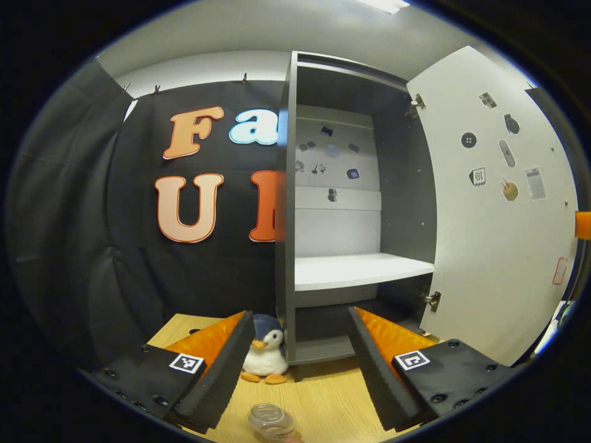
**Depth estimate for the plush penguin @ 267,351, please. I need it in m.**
Approximately 0.343 m.

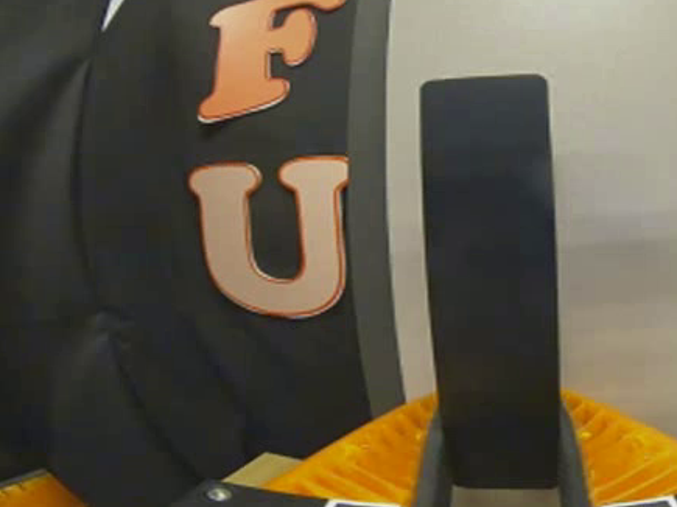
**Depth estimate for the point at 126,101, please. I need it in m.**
Approximately 0.522 m.

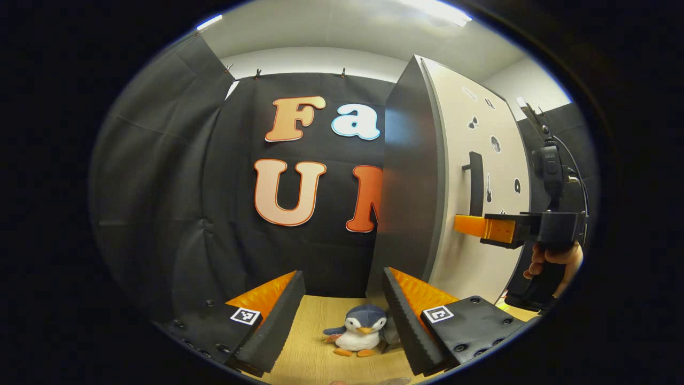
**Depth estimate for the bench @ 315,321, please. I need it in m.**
Approximately 0.440 m.

